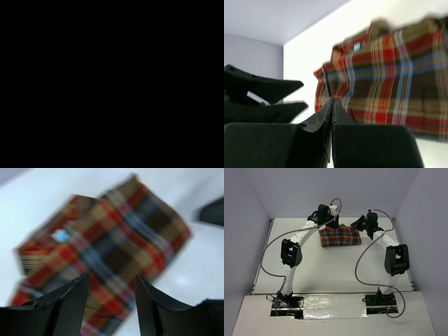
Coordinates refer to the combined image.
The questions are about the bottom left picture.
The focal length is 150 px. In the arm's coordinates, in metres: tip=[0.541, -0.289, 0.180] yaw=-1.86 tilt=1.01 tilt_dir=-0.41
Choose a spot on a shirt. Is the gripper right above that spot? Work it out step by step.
Shirt: at (117, 244)
Where the gripper would land: (101, 277)
Offset right in the picture ≈ 0.027 m
Offset up in the picture ≈ 0.060 m
Picture right, in the arm's axes = (cos(yaw), sin(yaw)) = (cos(-1.86), sin(-1.86)) = (-0.285, -0.958)
Picture up, in the arm's axes = (-sin(yaw), cos(yaw)) = (0.958, -0.285)
Move = offset right × picture right + offset up × picture up = 0.027 × (-0.285, -0.958) + 0.060 × (0.958, -0.285) = (0.050, -0.043) m
Target = tip + move = (0.541, -0.289) + (0.050, -0.043) = (0.591, -0.332) m
Distance to move = √(0.050² + (-0.043)²) = 0.066 m
Lined up (within 0.02 m)? 0.066 ≥ 0.02, so no
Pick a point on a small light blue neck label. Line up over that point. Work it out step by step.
Small light blue neck label: at (60, 235)
Where the gripper would land: (101, 277)
Offset right in the picture ≈ -0.076 m
Offset up in the picture ≈ 0.077 m
Picture right, in the arm's axes = (cos(yaw), sin(yaw)) = (cos(-1.86), sin(-1.86)) = (-0.285, -0.958)
Picture up, in the arm's axes = (-sin(yaw), cos(yaw)) = (0.958, -0.285)
Move = offset right × picture right + offset up × picture up = -0.076 × (-0.285, -0.958) + 0.077 × (0.958, -0.285) = (0.095, 0.051) m
Target = tip + move = (0.541, -0.289) + (0.095, 0.051) = (0.636, -0.238) m
Distance to move = √(0.095² + 0.051²) = 0.108 m
Already lined up (within 0.02 m)? 0.108 ≥ 0.02, so no
